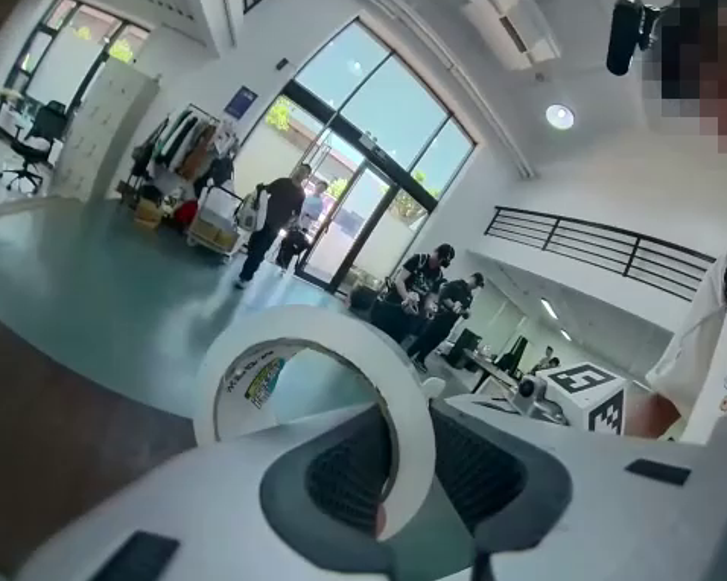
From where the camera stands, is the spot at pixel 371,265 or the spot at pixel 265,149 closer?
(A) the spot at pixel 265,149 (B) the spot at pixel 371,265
(A)
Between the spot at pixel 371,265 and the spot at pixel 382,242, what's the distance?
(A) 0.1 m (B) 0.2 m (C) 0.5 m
(C)
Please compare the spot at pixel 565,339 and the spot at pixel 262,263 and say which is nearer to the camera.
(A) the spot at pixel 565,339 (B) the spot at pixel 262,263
(B)
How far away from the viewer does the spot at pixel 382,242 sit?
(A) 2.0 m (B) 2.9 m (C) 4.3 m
(C)
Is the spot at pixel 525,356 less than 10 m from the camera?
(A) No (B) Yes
(B)
